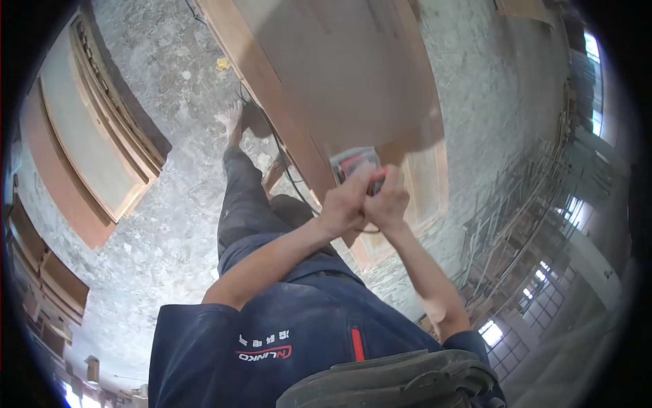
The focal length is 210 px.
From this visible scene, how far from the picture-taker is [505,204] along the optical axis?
2.381 m

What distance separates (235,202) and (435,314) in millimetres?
543

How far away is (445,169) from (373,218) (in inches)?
17.23

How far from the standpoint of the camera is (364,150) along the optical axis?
46.5 centimetres

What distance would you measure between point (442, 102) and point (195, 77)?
5.445 feet

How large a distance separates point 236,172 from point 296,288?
45.3 cm

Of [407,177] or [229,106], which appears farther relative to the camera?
[229,106]

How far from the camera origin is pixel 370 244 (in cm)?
70.6

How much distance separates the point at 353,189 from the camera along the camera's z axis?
401 millimetres

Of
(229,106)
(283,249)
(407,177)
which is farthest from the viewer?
(229,106)

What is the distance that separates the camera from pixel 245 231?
1.534 feet

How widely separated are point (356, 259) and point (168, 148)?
1.080m

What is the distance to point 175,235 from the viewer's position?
3.639ft

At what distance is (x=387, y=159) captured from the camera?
0.533 m

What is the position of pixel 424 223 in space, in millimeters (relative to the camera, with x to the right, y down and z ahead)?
(399, 56, 766)

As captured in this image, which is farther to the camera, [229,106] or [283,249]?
[229,106]

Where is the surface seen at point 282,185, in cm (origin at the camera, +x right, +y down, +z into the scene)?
(-25.9, -14.9, 127.4)

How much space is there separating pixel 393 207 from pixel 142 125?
1214 mm

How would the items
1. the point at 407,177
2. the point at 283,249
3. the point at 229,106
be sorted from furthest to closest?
the point at 229,106, the point at 407,177, the point at 283,249

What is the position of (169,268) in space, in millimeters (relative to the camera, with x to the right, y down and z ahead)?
(-1157, 437, 1197)

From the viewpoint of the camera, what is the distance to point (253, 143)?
103.5 centimetres

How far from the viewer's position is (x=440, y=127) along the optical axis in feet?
1.769
